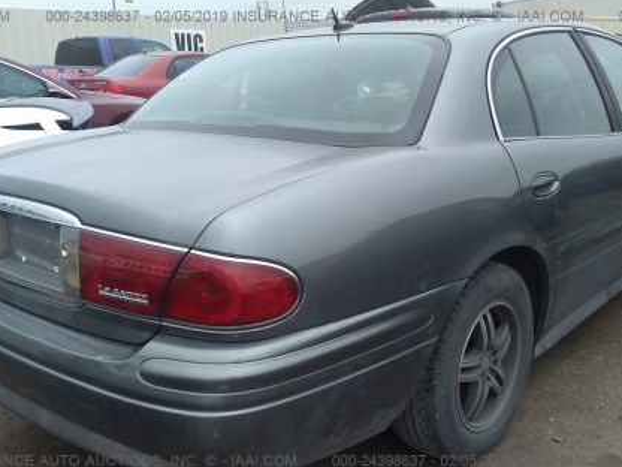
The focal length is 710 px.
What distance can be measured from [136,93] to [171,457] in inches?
320

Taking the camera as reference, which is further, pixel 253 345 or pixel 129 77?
pixel 129 77

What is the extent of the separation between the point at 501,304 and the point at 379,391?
0.69 m

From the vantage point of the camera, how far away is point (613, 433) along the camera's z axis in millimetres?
2660

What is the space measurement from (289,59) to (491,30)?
0.79 metres

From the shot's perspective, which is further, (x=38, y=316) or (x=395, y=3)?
(x=395, y=3)

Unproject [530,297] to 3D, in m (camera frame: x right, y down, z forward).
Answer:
(0.83, 0.24, 2.65)

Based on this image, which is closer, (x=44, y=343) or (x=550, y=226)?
(x=44, y=343)

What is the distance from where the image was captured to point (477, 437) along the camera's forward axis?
244 centimetres

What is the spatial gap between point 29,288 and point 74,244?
0.94 ft

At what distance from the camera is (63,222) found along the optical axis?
1884 millimetres

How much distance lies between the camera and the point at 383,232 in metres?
1.90

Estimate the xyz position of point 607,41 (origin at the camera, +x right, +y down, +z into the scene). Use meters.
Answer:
(1.49, -0.96, 3.61)

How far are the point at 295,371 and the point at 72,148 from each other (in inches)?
46.1

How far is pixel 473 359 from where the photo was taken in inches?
95.1

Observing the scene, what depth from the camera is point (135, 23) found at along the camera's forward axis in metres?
21.4

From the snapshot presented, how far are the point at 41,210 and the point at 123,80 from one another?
794 cm

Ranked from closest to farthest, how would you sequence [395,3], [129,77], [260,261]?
[260,261] → [395,3] → [129,77]

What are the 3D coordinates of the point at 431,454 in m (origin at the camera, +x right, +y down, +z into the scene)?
(0.41, 0.74, 2.34)

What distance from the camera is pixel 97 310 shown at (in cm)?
185

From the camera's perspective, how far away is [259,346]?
1691mm

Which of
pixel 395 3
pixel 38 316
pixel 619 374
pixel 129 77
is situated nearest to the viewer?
pixel 38 316

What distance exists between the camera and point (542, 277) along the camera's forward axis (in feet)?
8.70
